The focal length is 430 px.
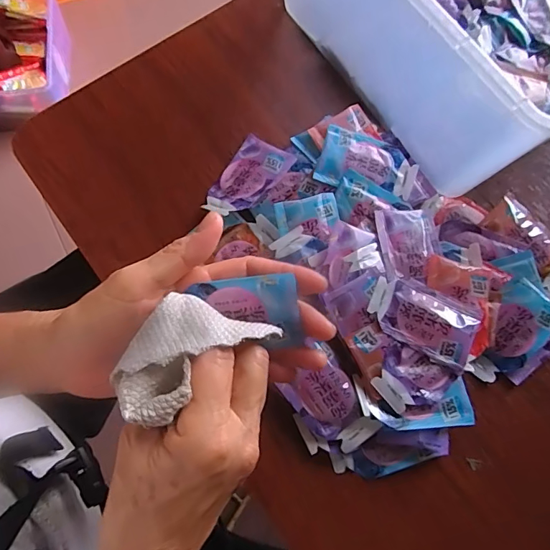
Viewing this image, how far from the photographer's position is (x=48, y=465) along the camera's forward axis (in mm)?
318

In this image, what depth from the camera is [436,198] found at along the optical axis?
1.144 ft

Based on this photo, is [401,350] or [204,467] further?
[401,350]

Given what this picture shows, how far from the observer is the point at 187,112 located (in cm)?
37.8

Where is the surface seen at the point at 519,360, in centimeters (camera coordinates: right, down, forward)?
(17.7, 6.2, 31.3)

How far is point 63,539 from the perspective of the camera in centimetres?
29.9

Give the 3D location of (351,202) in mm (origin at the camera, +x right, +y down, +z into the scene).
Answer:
(59, -56, 336)

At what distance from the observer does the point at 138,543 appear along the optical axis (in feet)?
0.650

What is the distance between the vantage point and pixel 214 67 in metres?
0.382

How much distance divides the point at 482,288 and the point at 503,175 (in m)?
0.103

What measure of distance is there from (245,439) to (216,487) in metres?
0.025

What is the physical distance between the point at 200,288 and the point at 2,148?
926 millimetres

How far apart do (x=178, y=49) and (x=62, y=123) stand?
0.123m

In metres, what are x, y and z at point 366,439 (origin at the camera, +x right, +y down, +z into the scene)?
(0.062, 0.112, 0.294)

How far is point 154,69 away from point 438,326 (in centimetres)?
32.4

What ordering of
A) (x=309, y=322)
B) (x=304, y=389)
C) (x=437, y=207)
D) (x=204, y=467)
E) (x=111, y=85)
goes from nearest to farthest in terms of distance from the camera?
(x=204, y=467) → (x=309, y=322) → (x=304, y=389) → (x=437, y=207) → (x=111, y=85)

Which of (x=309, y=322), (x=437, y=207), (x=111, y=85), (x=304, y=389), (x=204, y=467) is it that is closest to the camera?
(x=204, y=467)

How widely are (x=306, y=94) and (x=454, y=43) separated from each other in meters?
0.171

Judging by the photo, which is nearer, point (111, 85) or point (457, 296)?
point (457, 296)

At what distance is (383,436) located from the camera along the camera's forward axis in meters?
0.295

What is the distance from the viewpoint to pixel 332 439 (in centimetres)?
29.6

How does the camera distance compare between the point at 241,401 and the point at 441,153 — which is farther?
the point at 441,153

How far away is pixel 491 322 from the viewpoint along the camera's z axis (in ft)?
1.031
